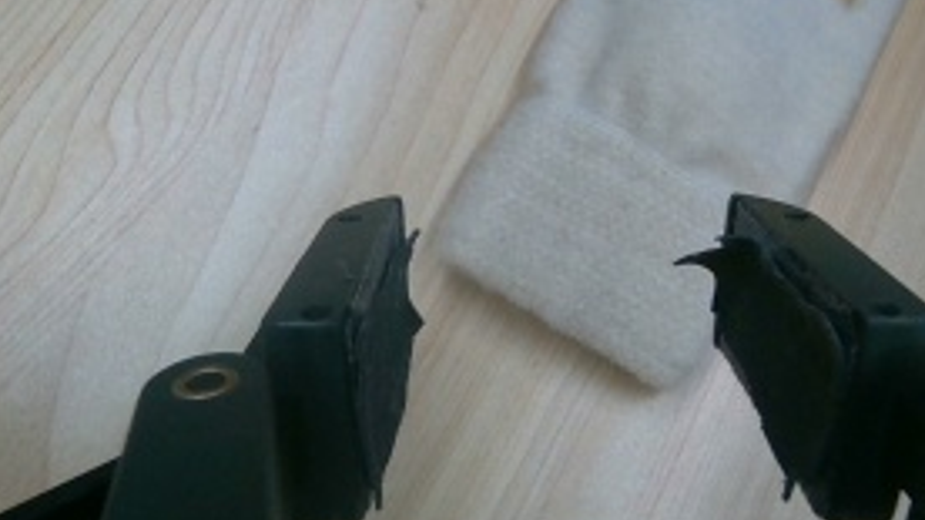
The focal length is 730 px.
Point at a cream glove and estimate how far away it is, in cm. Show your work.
Position in the image: (702, 62)
Endpoints: (554, 13), (819, 165)
Apparent span = sqrt((819 - 554)^2 + (165 - 13)^2) = 305 px
Actual span ≈ 8.7 cm
Distance = focal length * actual span / apparent span = 730 * 8.7 / 305 = 20.8 cm
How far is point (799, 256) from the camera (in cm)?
8.9
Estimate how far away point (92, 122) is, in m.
0.190
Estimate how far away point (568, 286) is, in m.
0.179
